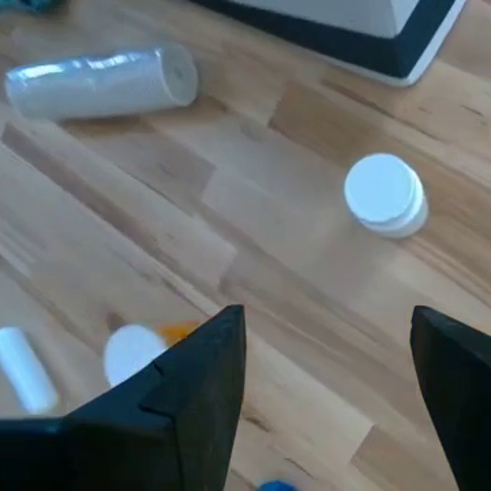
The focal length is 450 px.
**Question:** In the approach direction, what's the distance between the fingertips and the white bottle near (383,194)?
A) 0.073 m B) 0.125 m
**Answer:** B

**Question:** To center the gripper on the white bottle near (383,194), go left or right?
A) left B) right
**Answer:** B

